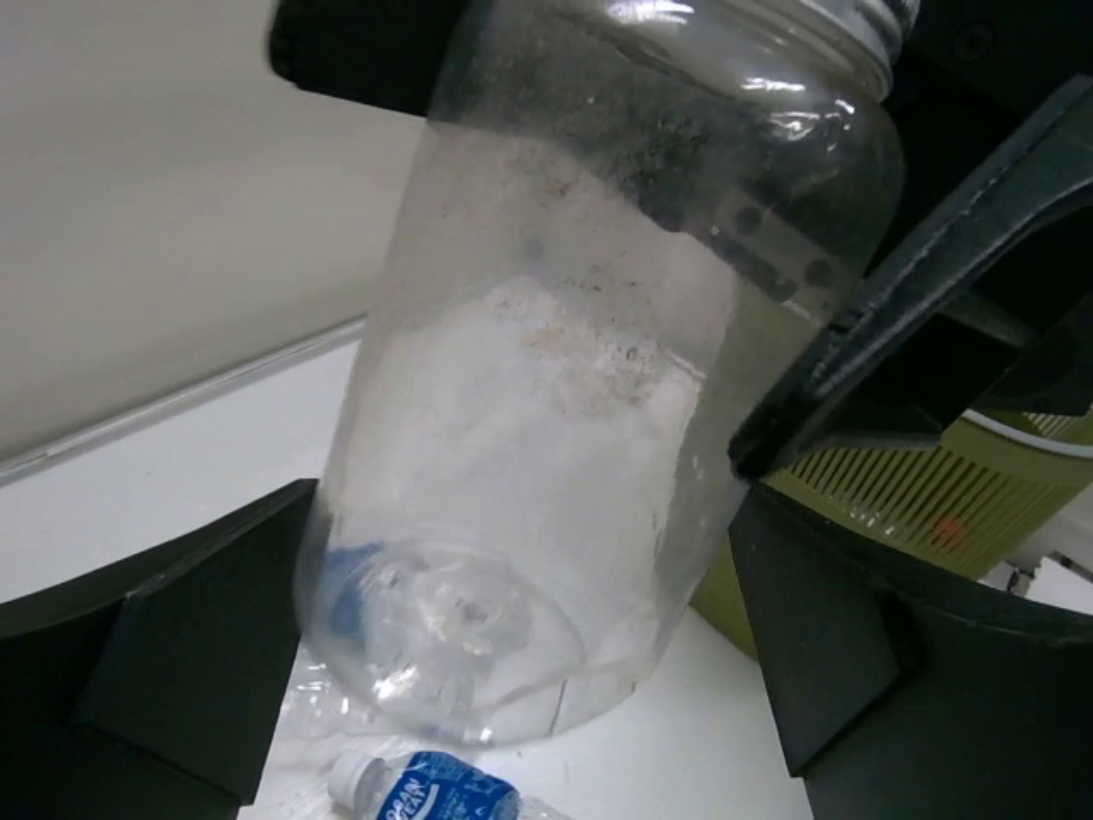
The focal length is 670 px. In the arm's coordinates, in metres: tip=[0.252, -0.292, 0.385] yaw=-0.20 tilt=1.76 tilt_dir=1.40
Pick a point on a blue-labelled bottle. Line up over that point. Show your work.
Blue-labelled bottle: at (436, 795)
Where the gripper would land: below the image
Error right in the image ~ -0.019 m
Error up in the image ~ 0.053 m
Image right, in the arm's axes = (cos(yaw), sin(yaw)) = (cos(-0.20), sin(-0.20)) = (0.980, -0.199)
Image up, in the arm's axes = (-sin(yaw), cos(yaw)) = (0.199, 0.980)
Move = error right * image right + error up * image up = -0.019 * (0.980, -0.199) + 0.053 * (0.199, 0.980) = (-0.008, 0.056) m
Target = tip + move = (0.252, -0.292) + (-0.008, 0.056) = (0.244, -0.236) m
Distance to move = sqrt((-0.008)**2 + 0.056**2) = 0.057 m
Lined up before the move (within 0.02 m)? 0.057 >= 0.02, so no
